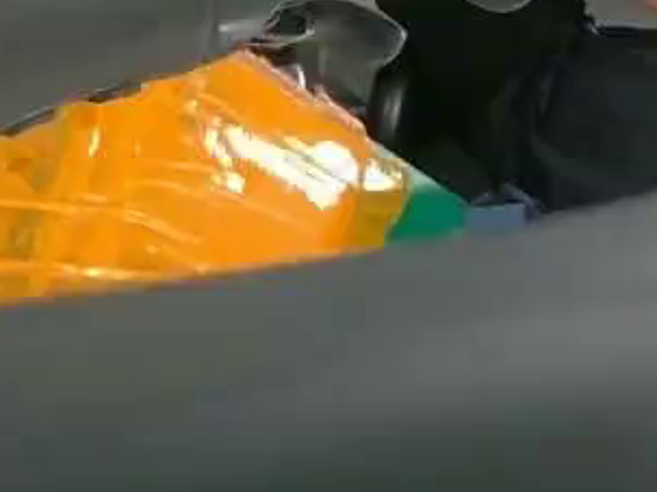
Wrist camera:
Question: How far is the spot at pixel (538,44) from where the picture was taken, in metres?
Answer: 1.25 metres

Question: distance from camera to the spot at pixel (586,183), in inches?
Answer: 45 inches

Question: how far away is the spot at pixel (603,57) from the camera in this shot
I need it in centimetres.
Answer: 120 centimetres

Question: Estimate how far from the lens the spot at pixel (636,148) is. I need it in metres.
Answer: 1.12 metres

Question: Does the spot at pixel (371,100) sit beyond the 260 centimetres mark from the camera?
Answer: no

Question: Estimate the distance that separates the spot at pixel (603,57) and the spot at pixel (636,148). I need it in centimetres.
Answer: 15 centimetres

